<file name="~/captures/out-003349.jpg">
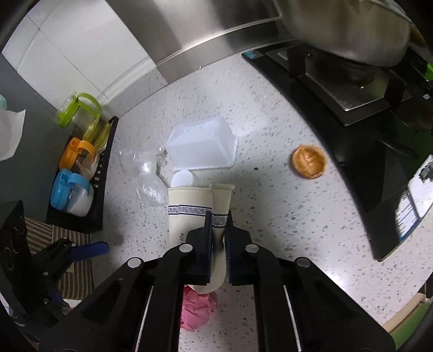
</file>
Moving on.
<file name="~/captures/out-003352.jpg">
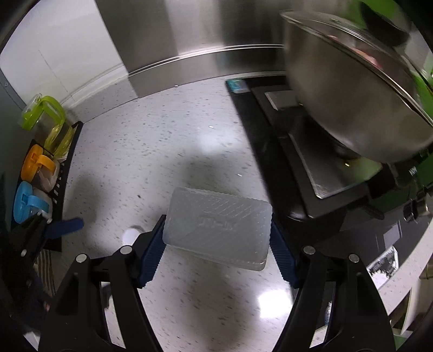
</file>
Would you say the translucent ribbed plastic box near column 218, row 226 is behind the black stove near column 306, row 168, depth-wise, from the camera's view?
no
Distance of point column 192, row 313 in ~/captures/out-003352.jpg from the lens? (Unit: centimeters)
13.9 centimetres
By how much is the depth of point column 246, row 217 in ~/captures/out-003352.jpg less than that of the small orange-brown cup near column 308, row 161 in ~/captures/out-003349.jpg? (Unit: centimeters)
5.2 centimetres
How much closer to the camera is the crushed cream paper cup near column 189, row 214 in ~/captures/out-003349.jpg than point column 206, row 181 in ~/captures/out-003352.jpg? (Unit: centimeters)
5.9 centimetres
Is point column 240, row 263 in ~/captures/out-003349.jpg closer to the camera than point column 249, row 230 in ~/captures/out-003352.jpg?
yes
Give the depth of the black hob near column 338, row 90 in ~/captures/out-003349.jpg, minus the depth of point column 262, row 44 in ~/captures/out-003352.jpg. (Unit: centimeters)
-8.4 centimetres
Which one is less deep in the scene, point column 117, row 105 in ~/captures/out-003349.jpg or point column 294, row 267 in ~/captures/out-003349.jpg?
point column 294, row 267 in ~/captures/out-003349.jpg
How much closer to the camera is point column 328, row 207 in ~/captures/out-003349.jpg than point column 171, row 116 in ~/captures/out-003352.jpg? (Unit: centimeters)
13.0 centimetres
